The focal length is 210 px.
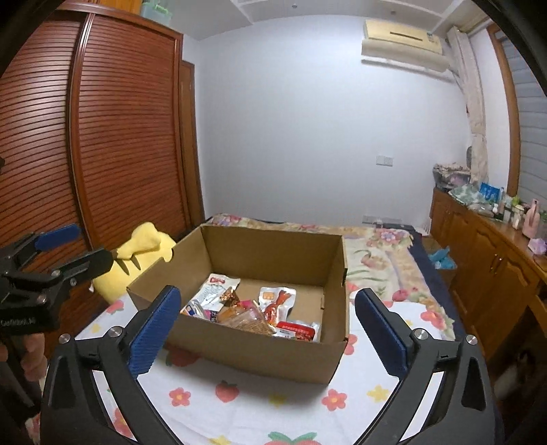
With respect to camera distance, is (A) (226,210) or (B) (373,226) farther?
(A) (226,210)

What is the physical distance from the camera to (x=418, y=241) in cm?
112.9

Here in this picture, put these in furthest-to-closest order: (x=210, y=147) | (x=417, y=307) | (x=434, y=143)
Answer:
(x=210, y=147) > (x=434, y=143) > (x=417, y=307)

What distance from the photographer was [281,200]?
2.219 m

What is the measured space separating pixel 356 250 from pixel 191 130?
2011mm

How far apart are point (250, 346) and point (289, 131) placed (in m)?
2.007

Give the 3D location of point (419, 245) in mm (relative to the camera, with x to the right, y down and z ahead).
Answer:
(972, 116, 1092)

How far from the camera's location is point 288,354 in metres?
0.203

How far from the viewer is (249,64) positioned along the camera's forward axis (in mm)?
1693

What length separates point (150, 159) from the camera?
0.975m

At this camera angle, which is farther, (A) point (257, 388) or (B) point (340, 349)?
(A) point (257, 388)

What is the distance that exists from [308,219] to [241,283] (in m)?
1.841

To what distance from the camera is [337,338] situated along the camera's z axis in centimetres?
20.7

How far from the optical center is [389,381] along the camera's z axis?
21.0 centimetres

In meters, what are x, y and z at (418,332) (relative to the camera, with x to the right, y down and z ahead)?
(0.062, 0.043, 0.062)

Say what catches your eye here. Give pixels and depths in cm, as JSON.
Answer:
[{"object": "floral quilt", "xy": [386, 253], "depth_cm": 107.0}, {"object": "open cardboard box", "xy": [256, 353], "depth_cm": 21.8}, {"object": "yellow plush toy", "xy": [147, 246], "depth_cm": 70.5}]

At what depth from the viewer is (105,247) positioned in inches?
29.16

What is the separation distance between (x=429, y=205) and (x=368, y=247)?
51.01 inches
